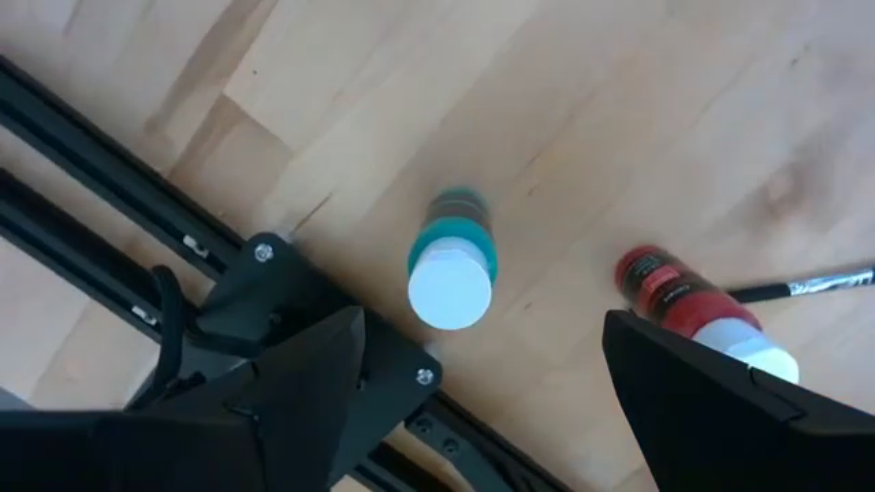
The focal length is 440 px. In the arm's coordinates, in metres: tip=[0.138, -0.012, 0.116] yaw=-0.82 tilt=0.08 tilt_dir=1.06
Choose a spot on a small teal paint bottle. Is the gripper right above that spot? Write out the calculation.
Small teal paint bottle: pixel (451, 274)
Spot straight below the gripper: (476, 281)
Error right in the picture ≈ -0.007 m
Error up in the picture ≈ 0.003 m
Picture right, in the arm's axes = (cos(yaw), sin(yaw)) = (cos(-0.82), sin(-0.82)) = (0.682, -0.731)
Picture up, in the arm's axes = (-sin(yaw), cos(yaw)) = (0.731, 0.682)
Move = error right · picture right + error up · picture up = -0.007 · (0.682, -0.731) + 0.003 · (0.731, 0.682) = (-0.003, 0.007) m
New position = tip + move = (0.138, -0.012) + (-0.003, 0.007) = (0.135, -0.005) m
Length of the move = √((-0.003)² + 0.007²) = 0.008 m
Lined up (within 0.02 m)? 0.008 < 0.02, so yes
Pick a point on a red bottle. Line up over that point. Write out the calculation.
Red bottle: pixel (684, 304)
Spot straight below the gripper: (476, 281)
Error right in the picture ≈ 0.086 m
Error up in the picture ≈ -0.022 m
Picture right, in the arm's axes = (cos(yaw), sin(yaw)) = (cos(-0.82), sin(-0.82)) = (0.682, -0.731)
Picture up, in the arm's axes = (-sin(yaw), cos(yaw)) = (0.731, 0.682)
Move = error right · picture right + error up · picture up = 0.086 · (0.682, -0.731) + (-0.022) · (0.731, 0.682) = (0.043, -0.078) m
New position = tip + move = (0.138, -0.012) + (0.043, -0.078) = (0.181, -0.090) m
Length of the move = √(0.043² + (-0.078)²) = 0.089 m
Already lined up (within 0.02 m)? 0.089 ≥ 0.02, so no
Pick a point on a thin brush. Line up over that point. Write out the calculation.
Thin brush: pixel (807, 284)
Spot straight below the gripper: (476, 281)
Error right in the picture ≈ 0.183 m
Error up in the picture ≈ -0.034 m
Picture right, in the arm's axes = (cos(yaw), sin(yaw)) = (cos(-0.82), sin(-0.82)) = (0.682, -0.731)
Picture up, in the arm's axes = (-sin(yaw), cos(yaw)) = (0.731, 0.682)
Move = error right · picture right + error up · picture up = 0.183 · (0.682, -0.731) + (-0.034) · (0.731, 0.682) = (0.100, -0.157) m
New position = tip + move = (0.138, -0.012) + (0.100, -0.157) = (0.238, -0.169) m
Length of the move = √(0.100² + (-0.157)²) = 0.186 m
Already lined up (within 0.02 m)? 0.186 ≥ 0.02, so no
